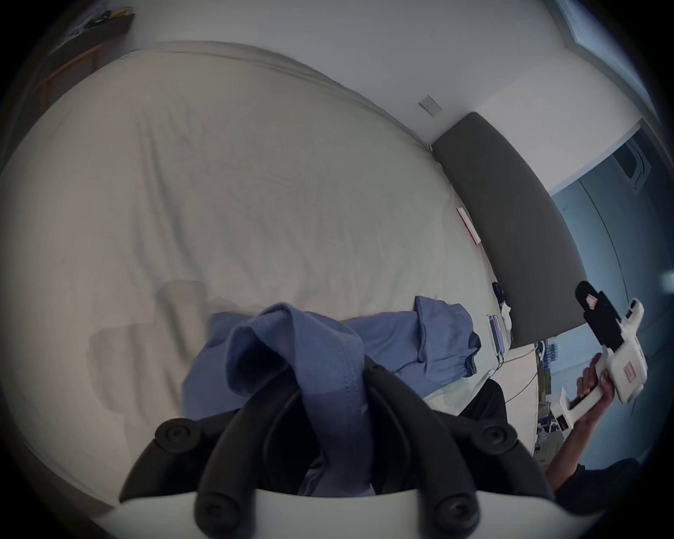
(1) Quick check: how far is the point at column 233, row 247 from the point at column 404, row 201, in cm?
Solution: 45.4 centimeters.
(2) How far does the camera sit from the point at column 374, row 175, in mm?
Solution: 469 millimeters.
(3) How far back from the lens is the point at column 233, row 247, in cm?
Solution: 20.7 centimeters.
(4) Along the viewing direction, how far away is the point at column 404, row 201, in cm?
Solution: 50.4 centimeters.
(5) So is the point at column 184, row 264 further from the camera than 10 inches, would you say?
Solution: No.
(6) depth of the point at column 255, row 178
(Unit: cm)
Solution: 26.1 centimeters.
